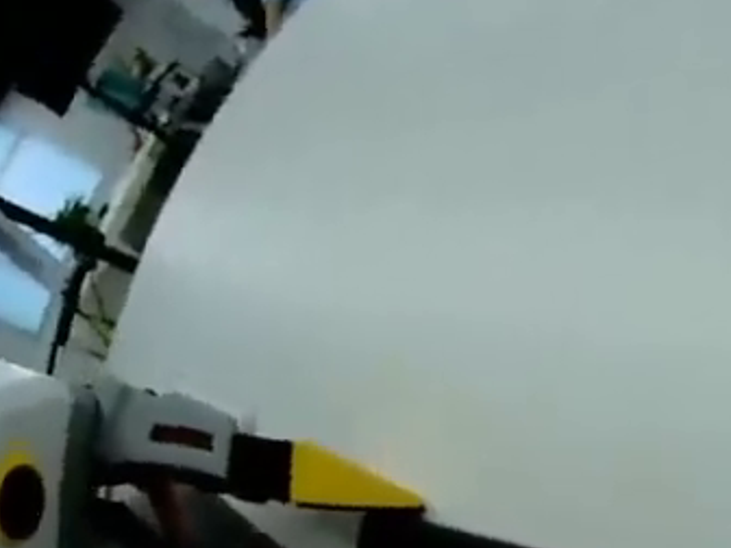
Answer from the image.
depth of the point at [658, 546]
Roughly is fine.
Around 9 cm.
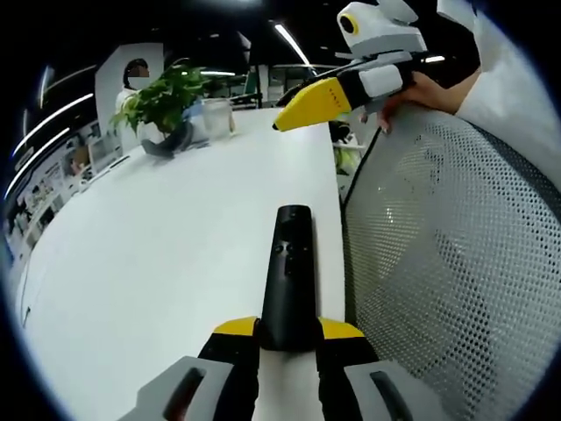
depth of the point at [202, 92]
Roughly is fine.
Around 45 cm.
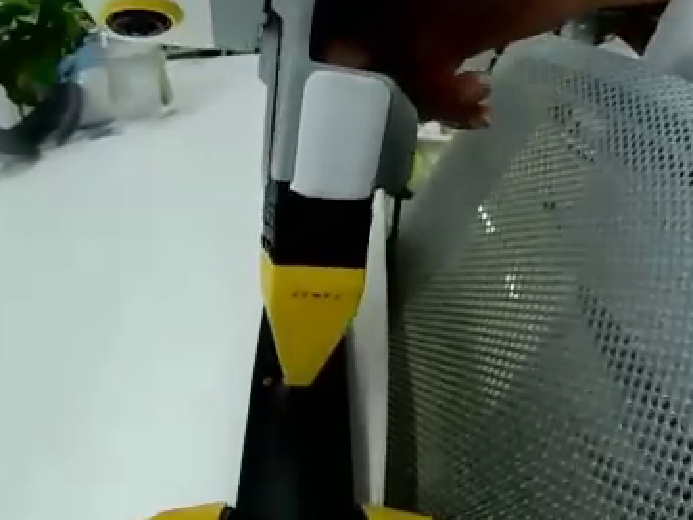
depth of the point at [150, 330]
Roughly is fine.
Around 18 cm.
